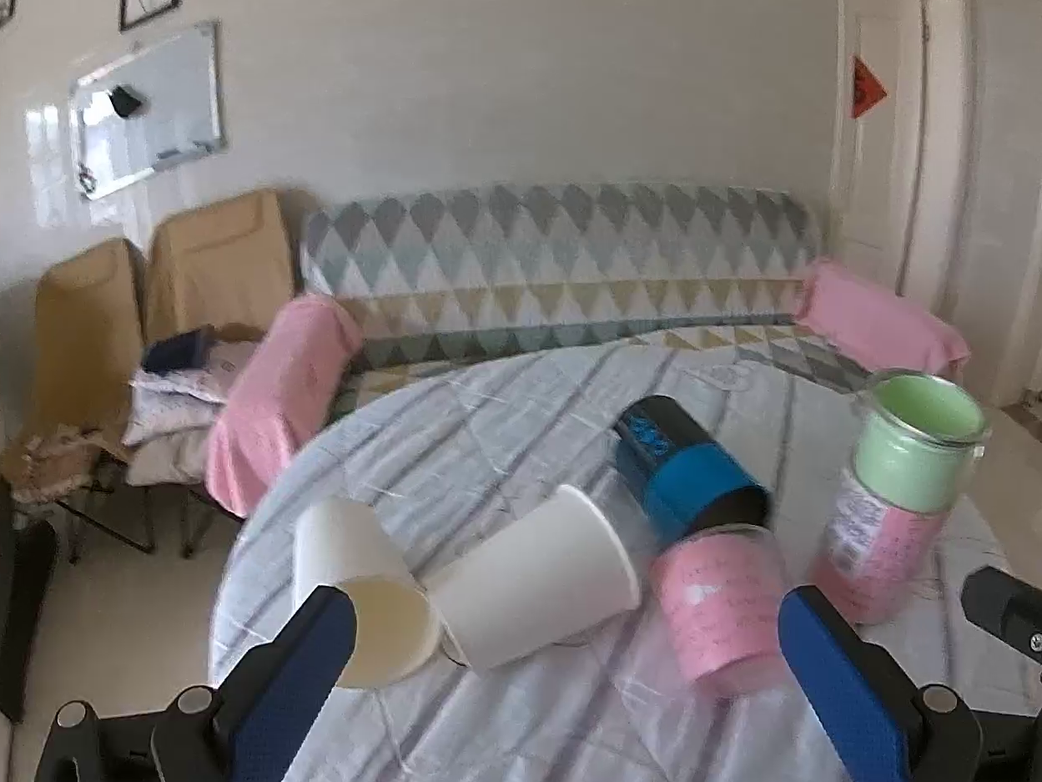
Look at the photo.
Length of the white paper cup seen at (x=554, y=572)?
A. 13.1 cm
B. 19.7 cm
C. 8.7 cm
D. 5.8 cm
C. 8.7 cm
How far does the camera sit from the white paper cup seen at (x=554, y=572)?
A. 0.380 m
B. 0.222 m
B. 0.222 m
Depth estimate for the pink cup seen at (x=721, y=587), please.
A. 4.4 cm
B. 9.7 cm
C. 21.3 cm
C. 21.3 cm
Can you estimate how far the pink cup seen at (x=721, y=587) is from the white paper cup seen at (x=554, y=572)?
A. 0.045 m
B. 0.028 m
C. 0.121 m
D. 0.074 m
D. 0.074 m
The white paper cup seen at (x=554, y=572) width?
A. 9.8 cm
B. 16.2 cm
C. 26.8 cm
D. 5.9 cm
D. 5.9 cm
